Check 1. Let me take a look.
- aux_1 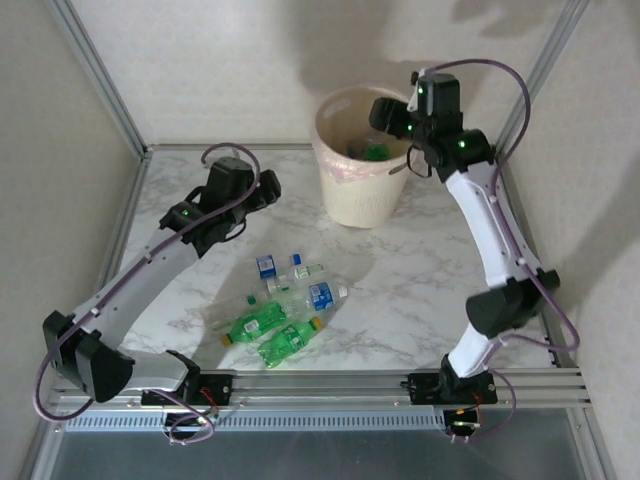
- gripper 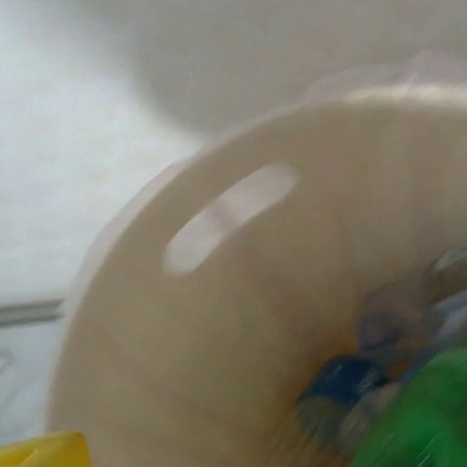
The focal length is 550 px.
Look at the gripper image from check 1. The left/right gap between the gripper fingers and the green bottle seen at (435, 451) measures 63 millimetres to the right.
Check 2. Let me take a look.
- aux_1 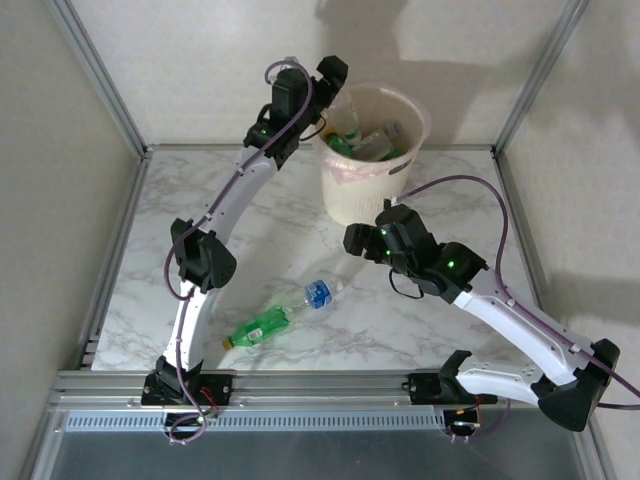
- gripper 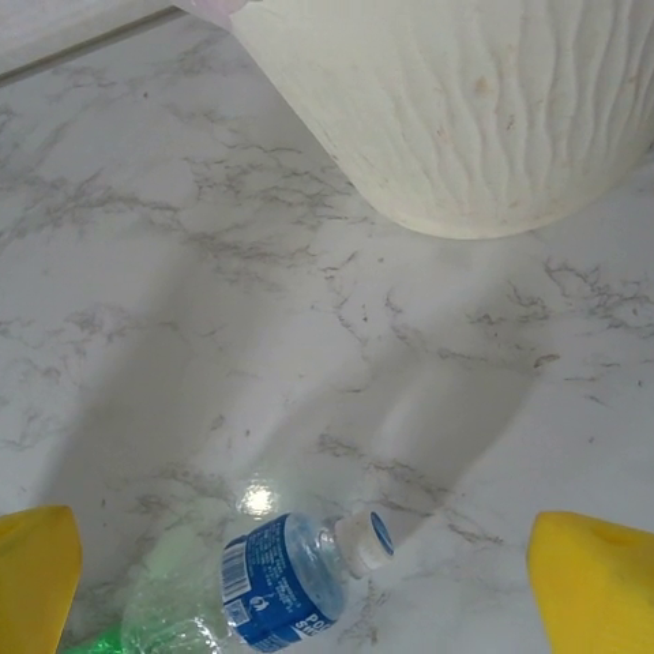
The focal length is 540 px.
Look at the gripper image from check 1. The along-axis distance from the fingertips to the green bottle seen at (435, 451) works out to 112 millimetres.
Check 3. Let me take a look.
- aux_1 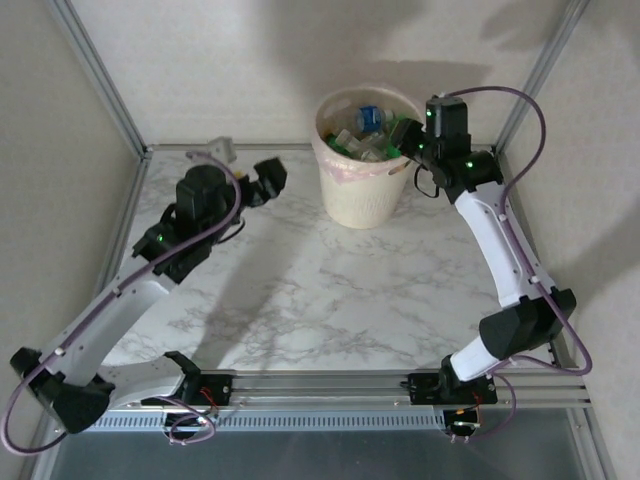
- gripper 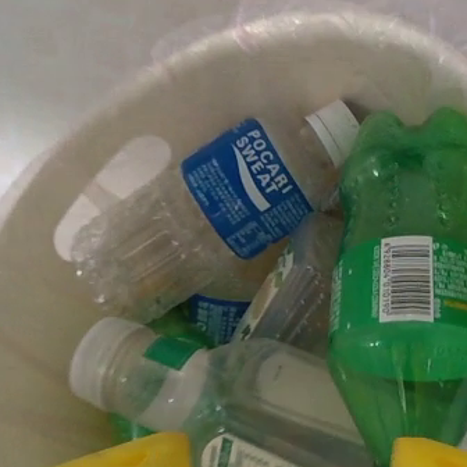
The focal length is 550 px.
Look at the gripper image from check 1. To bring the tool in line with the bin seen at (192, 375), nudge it left.
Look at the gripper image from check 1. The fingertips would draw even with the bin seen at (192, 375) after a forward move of 196 millimetres.
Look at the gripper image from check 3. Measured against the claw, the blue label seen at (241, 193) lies left.
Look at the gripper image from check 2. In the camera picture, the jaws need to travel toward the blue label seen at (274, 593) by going down.
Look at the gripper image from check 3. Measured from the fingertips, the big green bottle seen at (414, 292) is 93 millimetres away.
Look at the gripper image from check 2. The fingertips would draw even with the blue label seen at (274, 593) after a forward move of 123 millimetres.
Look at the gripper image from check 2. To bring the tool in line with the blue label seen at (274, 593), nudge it left.
